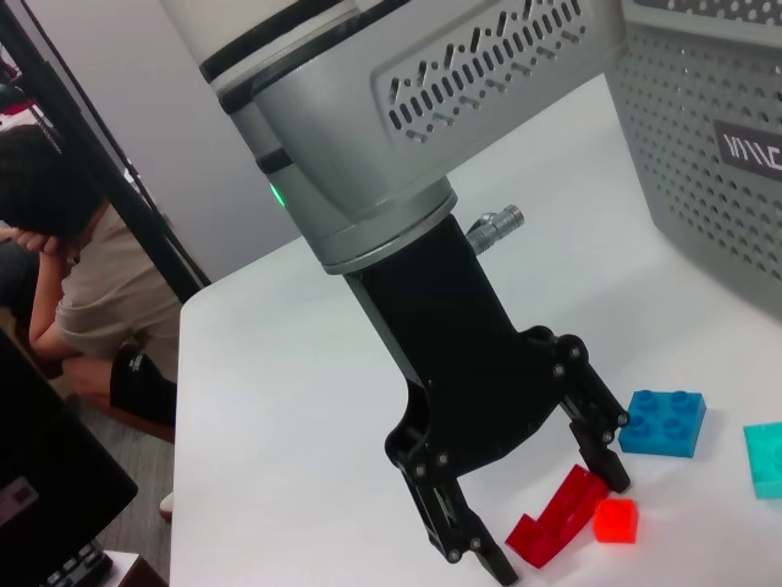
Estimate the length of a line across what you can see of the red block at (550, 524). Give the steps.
Real span ≈ 4.8 cm
Opposite edges: (519, 556), (598, 477)
Apparent span = √((598 − 519)² + (556 − 477)²) = 112 px
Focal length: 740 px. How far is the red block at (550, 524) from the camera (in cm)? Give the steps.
Depth = focal length × real span / apparent span = 740 × 4.8 / 112 = 31.7 cm
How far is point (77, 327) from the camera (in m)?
1.38
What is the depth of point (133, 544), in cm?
168.5
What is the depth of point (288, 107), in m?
0.20
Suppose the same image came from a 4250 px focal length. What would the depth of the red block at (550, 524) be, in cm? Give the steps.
Depth = focal length × real span / apparent span = 4250 × 4.8 / 112 = 182.1 cm
